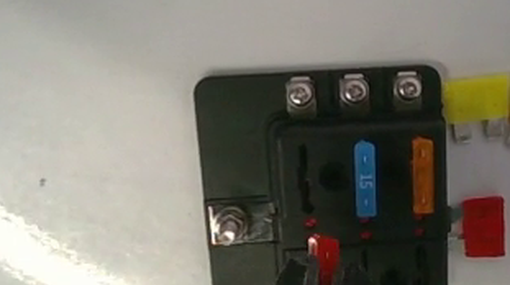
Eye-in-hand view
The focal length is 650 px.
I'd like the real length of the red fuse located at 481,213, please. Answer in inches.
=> Probably 0.7 inches.
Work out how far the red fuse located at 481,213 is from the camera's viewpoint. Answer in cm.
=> 19.5 centimeters from the camera.
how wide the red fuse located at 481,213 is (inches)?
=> Around 0.5 inches, I'd say.
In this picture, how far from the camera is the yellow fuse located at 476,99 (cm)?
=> I'd say 18.7 centimeters.
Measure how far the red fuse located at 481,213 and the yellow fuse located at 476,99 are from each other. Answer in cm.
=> About 3.5 centimeters apart.
